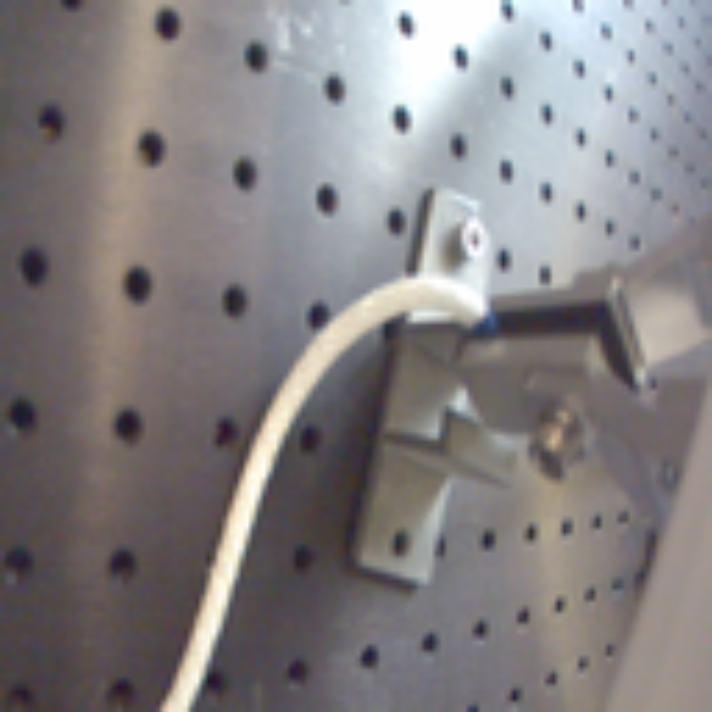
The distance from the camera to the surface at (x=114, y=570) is 0.129 m.
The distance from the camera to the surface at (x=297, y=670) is 0.158 m.
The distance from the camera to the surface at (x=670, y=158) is 0.289 m.
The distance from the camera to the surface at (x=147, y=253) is 0.128 m.
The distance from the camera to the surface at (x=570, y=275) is 0.226 m.
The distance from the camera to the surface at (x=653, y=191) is 0.279 m.
